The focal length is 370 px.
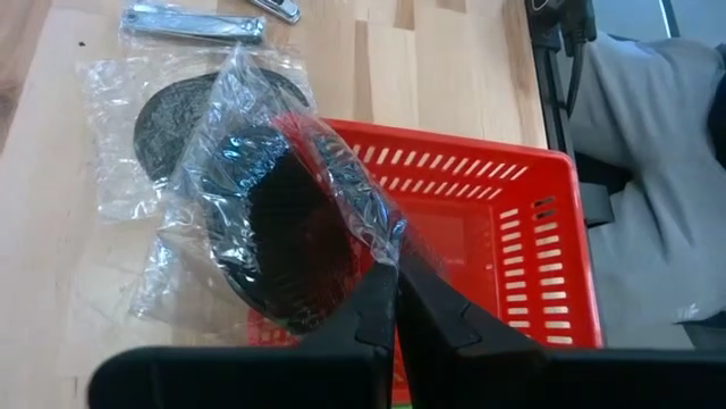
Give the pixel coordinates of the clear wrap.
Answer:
(380, 243)

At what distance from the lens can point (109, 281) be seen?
17.6 centimetres

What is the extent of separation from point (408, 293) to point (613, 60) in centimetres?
70.9

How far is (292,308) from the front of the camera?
0.114m

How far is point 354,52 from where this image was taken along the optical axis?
24.6 centimetres

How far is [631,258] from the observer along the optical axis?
51.5 cm

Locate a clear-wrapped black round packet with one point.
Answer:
(289, 243)

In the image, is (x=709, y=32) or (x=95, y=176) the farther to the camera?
(x=709, y=32)

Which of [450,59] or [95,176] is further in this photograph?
[450,59]

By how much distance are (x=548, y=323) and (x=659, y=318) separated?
507mm

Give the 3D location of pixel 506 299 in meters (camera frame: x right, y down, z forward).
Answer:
(0.082, 0.053, 0.212)

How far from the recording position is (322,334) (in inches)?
2.42

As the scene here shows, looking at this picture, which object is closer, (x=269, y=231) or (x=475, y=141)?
(x=269, y=231)

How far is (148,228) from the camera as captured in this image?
0.187 meters

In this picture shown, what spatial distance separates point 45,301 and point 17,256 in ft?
0.085

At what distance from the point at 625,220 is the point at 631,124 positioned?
0.165 metres

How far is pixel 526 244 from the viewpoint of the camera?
0.669ft

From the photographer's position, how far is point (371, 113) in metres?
0.236

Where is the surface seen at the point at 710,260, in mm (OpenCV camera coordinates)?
(491, 75, 517)
